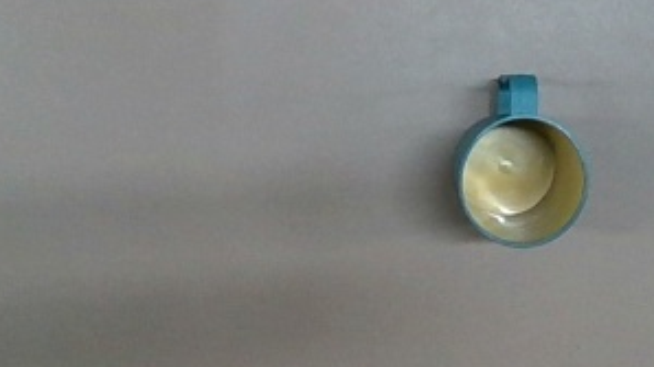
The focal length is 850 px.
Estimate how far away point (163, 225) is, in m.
0.626
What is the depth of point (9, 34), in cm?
61.7
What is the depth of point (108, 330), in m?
0.631
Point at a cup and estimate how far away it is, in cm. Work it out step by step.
Location: (521, 170)
Edges: (483, 119), (557, 236)
Size in pixels = √((557 - 483)² + (236 - 119)²) = 138 px
Actual size ≈ 9.5 cm
Distance = focal length · actual size / size in pixels = 850 · 9.5 / 138 = 58.5 cm
